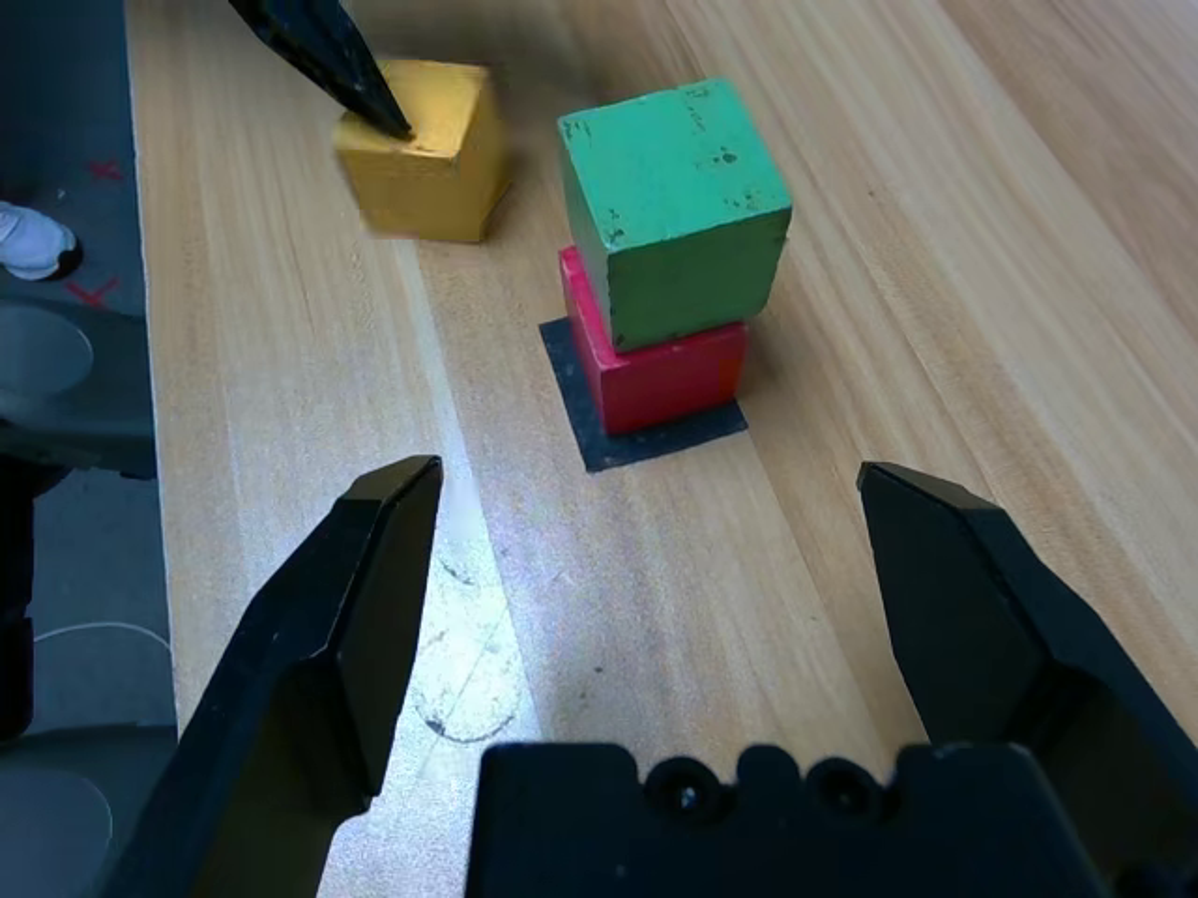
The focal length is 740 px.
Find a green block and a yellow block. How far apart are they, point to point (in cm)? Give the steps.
Green block: at (676, 191), depth: about 16.0 cm
Yellow block: at (431, 186), depth: about 23.3 cm
Gap across the image: about 7.4 cm
Depth gap = 23.3 - 16.0 = 7.3 cm
Total distance = sqrt(gap across the image^2 + depth gap^2) = sqrt(7.4^2 + 7.3^2) = 10.4 cm
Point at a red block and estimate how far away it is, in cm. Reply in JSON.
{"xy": [656, 384], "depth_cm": 19.9}
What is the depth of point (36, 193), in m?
1.298
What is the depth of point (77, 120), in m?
1.375
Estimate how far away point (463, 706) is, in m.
0.190
